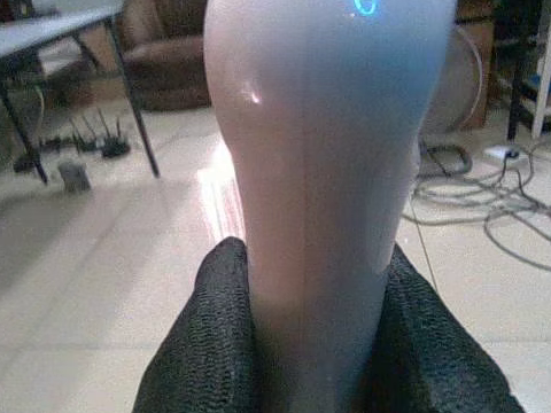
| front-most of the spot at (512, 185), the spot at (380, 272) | the spot at (380, 272) |
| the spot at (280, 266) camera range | 0.058m |
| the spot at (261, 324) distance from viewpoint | 0.065m |
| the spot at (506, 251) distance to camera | 1.158m |
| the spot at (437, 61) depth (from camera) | 0.063m |
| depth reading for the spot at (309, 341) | 0.063m |
